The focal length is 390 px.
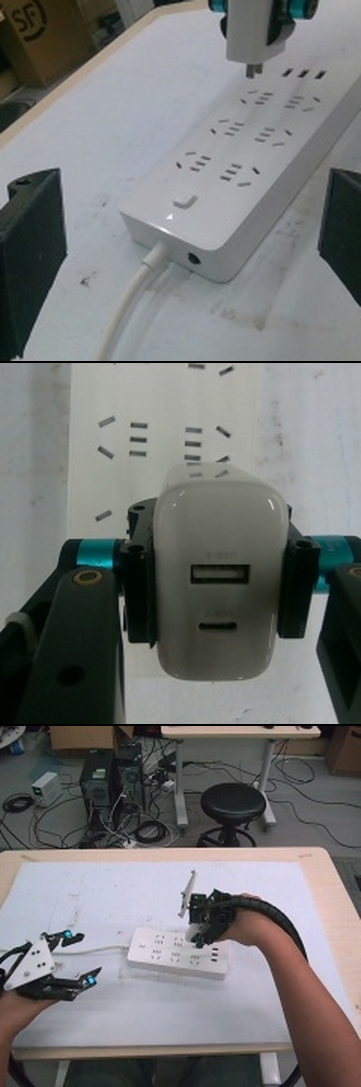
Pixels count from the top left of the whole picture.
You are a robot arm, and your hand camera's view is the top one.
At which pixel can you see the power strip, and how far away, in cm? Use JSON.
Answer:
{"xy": [254, 167], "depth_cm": 25.1}

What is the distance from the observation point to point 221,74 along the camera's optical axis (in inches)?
16.88

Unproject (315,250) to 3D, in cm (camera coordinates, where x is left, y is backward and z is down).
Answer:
(-7.6, -22.6, 4.0)

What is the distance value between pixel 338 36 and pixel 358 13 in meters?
0.057

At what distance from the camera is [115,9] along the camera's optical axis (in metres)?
2.898

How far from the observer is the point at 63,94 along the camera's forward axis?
0.534m

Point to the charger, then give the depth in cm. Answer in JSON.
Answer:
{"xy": [254, 16], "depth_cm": 25.3}

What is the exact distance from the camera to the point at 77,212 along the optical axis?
0.314 meters

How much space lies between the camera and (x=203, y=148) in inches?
11.05

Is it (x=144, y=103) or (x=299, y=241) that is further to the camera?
(x=144, y=103)

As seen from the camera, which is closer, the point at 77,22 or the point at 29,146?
the point at 29,146

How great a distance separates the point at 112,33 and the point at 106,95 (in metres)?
2.670

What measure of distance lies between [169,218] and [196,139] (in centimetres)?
8.1

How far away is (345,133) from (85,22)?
8.771 ft

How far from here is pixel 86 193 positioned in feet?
1.090

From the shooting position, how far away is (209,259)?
8.44 inches

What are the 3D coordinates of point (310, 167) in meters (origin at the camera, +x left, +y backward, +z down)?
(-0.086, -0.266, -0.008)

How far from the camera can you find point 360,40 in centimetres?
40.1

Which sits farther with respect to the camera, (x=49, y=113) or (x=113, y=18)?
(x=113, y=18)
